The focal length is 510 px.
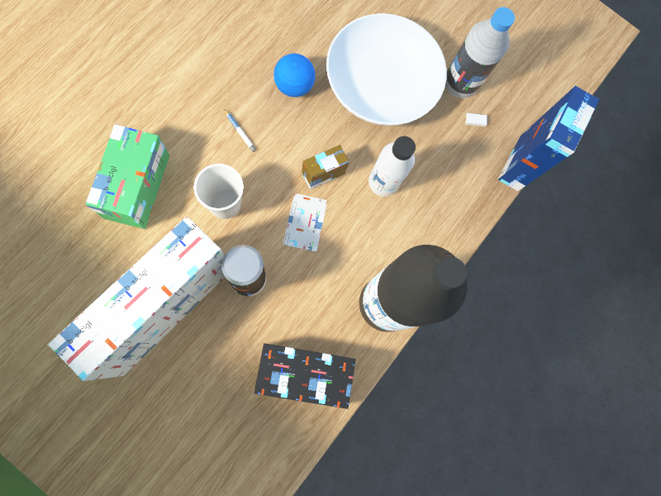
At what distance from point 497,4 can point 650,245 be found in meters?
1.25

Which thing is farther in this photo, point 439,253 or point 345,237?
point 345,237

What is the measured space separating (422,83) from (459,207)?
0.22 meters

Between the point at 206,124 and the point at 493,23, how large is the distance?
457mm

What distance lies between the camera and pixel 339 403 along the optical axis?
0.69 meters

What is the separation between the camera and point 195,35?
86.1 centimetres

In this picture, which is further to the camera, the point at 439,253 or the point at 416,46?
the point at 416,46

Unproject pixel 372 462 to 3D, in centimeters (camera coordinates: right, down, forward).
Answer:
(12.6, 64.5, 154.8)

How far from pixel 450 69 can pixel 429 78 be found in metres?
0.04

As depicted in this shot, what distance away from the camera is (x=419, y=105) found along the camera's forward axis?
33.58 inches

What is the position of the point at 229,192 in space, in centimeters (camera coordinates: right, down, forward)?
(-15.9, -8.8, 80.8)

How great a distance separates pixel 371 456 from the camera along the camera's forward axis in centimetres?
155.1

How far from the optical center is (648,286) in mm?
1745

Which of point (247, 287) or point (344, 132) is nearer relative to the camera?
point (247, 287)

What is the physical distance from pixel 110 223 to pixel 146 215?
2.38 inches

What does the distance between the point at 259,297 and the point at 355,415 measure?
3.015 feet

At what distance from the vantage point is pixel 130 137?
734mm

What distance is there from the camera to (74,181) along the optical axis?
2.601 feet

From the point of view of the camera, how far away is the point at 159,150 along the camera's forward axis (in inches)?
29.79

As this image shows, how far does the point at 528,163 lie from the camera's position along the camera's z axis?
0.77 metres

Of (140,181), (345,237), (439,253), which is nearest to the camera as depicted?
(439,253)

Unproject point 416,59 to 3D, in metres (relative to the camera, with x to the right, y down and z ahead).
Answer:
(0.147, -0.320, 0.873)

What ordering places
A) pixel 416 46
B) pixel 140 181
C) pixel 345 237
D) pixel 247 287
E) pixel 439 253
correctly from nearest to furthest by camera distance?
pixel 439 253 → pixel 247 287 → pixel 140 181 → pixel 345 237 → pixel 416 46
